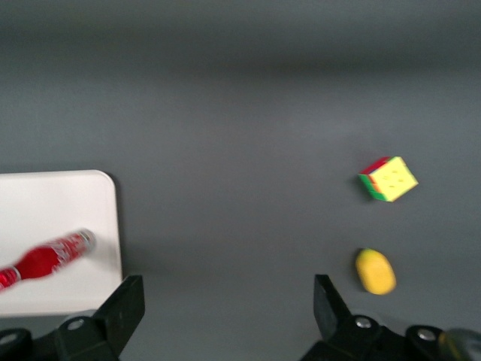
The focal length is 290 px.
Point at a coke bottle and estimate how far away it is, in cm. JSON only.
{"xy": [47, 257], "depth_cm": 39.9}
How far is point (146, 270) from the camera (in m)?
0.54
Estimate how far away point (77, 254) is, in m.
0.47
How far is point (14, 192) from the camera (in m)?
0.53
